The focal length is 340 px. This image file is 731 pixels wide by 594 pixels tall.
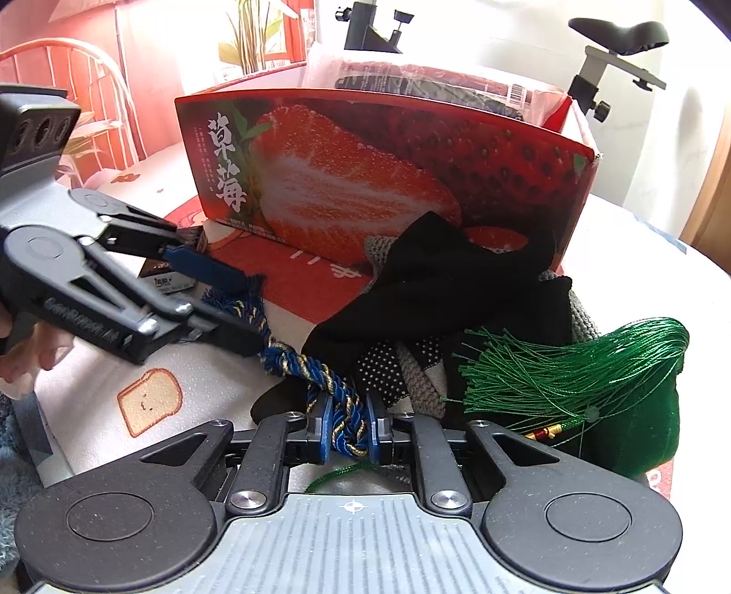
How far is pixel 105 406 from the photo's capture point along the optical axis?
7.02 inches

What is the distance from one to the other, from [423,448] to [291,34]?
0.87 m

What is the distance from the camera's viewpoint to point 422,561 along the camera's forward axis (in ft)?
0.14

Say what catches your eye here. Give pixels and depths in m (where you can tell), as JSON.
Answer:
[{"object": "green tassel", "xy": [570, 365], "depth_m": 0.136}, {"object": "blue-and-gold braided cord", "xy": [319, 370]}, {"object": "dotted glove", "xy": [384, 370], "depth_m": 0.177}]

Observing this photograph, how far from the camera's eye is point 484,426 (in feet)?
0.29

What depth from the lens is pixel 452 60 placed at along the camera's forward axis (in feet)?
2.71

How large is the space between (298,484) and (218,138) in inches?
9.68

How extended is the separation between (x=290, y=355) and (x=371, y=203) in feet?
0.34

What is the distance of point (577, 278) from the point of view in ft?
0.79

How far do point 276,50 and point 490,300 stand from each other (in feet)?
2.52

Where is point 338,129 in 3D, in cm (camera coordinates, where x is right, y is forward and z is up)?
(-0.6, 17.3, 10.8)

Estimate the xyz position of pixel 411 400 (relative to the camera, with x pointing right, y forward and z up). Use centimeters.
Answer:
(3.1, 16.6, -4.1)

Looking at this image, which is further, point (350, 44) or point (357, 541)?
point (350, 44)

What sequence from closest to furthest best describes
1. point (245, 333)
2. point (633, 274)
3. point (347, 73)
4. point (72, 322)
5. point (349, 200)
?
point (72, 322), point (245, 333), point (349, 200), point (633, 274), point (347, 73)

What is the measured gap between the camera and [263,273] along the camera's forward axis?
0.837 ft

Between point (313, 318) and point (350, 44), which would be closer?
point (313, 318)

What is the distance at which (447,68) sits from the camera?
0.897 ft

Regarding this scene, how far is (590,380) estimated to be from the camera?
123 mm
